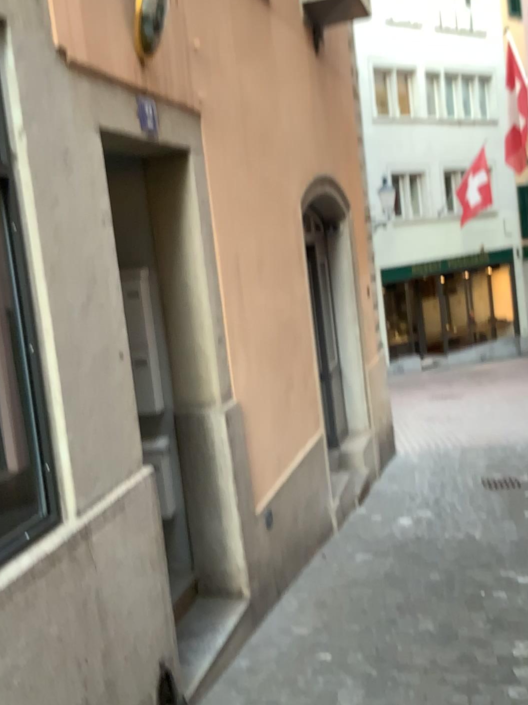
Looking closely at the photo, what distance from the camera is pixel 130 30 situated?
351cm

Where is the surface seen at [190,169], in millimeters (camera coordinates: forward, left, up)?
(4185, 388, 960)

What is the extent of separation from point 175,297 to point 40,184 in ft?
5.54

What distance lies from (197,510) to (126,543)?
4.51 feet

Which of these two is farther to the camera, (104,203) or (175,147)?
(175,147)

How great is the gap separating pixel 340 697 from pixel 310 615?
98 centimetres

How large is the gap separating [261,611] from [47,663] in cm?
228

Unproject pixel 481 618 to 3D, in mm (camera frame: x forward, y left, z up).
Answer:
(4246, -1131, -1378)

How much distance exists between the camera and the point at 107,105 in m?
3.28

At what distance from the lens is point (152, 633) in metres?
3.27

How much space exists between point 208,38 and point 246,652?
10.8 feet

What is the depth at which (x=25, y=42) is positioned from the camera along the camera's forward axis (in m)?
2.67

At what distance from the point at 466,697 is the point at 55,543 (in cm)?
191

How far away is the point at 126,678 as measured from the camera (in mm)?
3025

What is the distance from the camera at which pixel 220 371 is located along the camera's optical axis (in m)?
4.37

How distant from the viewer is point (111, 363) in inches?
125

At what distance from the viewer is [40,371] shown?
107 inches

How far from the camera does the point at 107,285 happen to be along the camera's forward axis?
317cm

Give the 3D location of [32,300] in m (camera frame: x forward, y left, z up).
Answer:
(2.67, 0.76, 0.17)
